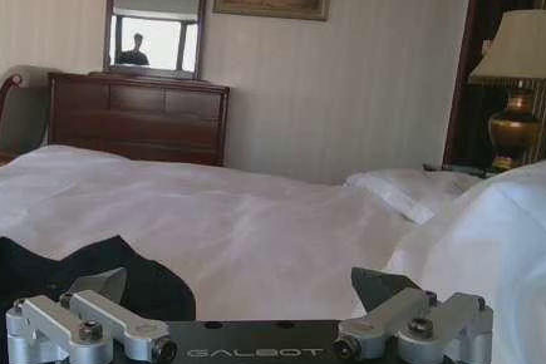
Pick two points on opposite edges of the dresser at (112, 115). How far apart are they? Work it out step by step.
True size ≈ 110.0 cm
Edges: (50, 111), (225, 124)
Size in pixels = √((225 − 50)² + (124 − 111)²) = 175 px
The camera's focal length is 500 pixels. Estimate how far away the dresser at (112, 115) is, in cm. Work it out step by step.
Depth = focal length × true size / size in pixels = 500 × 110.0 / 175 = 314.3 cm
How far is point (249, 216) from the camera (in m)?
1.009
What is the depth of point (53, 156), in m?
1.499
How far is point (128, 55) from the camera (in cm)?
346.5
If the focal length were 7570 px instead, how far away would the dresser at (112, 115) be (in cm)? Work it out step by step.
Depth = focal length × true size / size in pixels = 7570 × 110.0 / 175 = 4758.3 cm
